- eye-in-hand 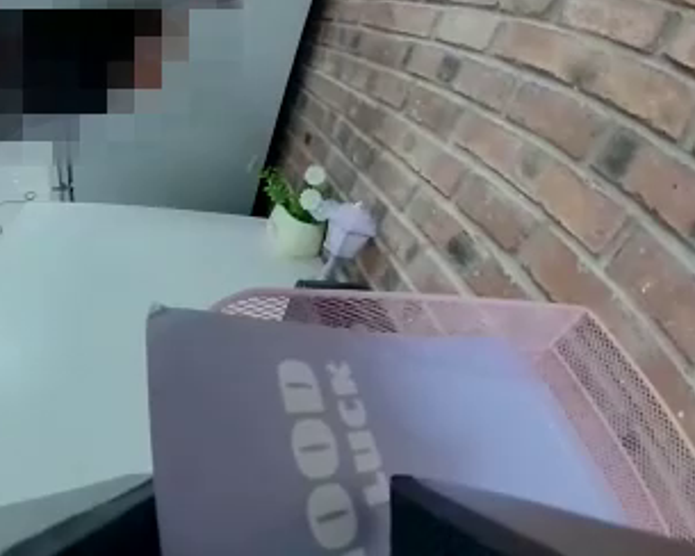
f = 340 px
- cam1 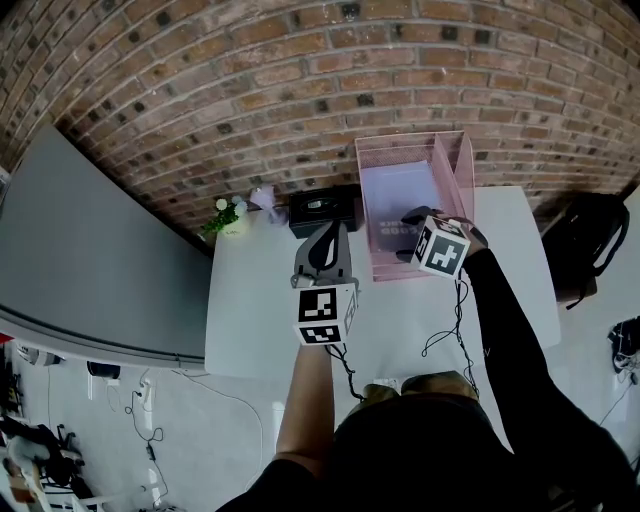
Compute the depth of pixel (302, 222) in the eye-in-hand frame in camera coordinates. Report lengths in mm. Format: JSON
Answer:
{"result_mm": 640}
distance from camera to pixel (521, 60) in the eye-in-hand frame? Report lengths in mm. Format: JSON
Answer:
{"result_mm": 350}
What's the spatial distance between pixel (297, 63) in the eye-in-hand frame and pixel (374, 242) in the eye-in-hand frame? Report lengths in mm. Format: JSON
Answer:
{"result_mm": 666}
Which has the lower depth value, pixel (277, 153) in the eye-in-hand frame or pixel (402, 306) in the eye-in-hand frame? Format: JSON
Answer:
{"result": "pixel (402, 306) in the eye-in-hand frame"}
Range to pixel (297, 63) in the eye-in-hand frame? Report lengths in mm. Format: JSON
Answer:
{"result_mm": 905}
